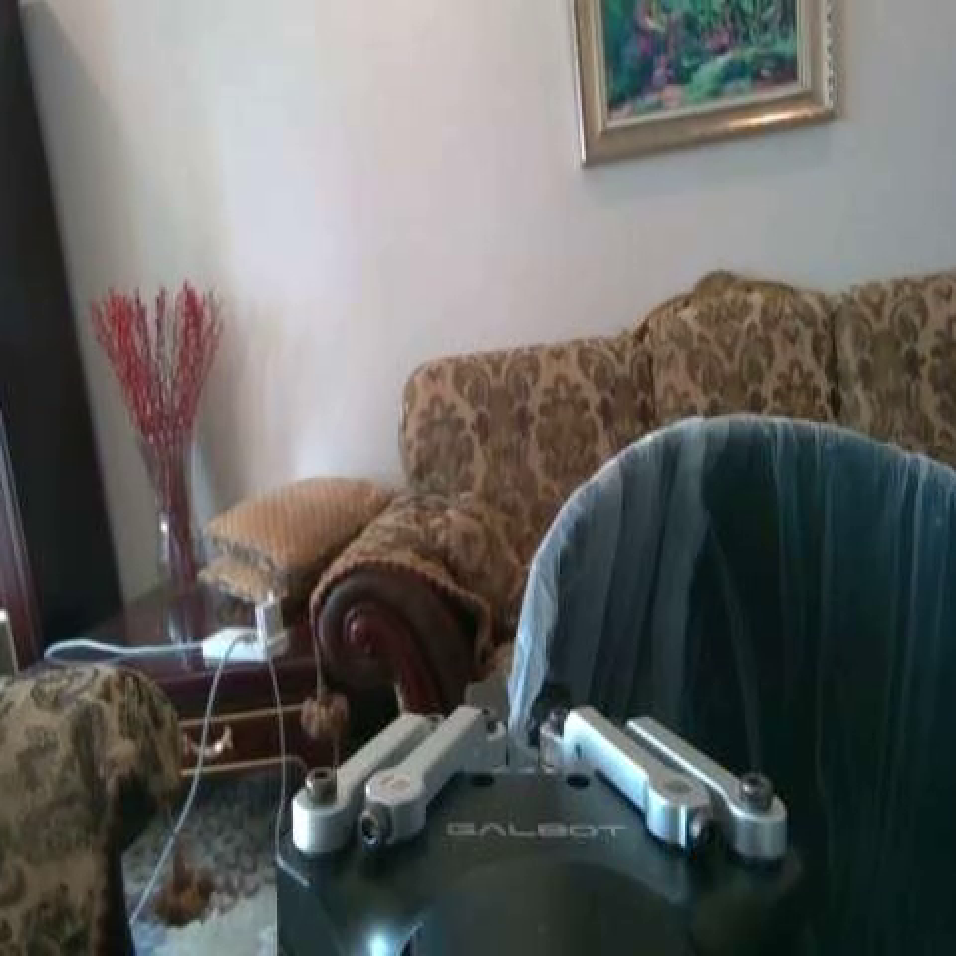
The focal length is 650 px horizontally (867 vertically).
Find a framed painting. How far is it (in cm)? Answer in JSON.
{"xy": [676, 74], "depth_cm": 206.1}
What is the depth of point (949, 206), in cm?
205.1
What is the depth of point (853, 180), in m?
2.063
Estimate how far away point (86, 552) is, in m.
2.177
